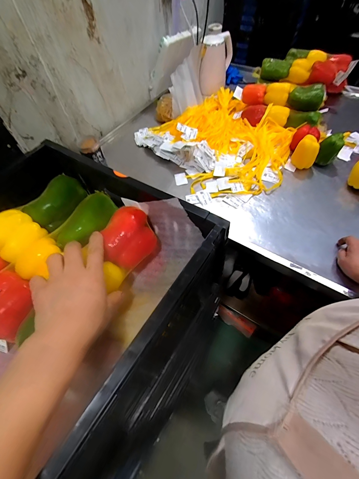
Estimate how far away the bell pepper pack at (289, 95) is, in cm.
93.7
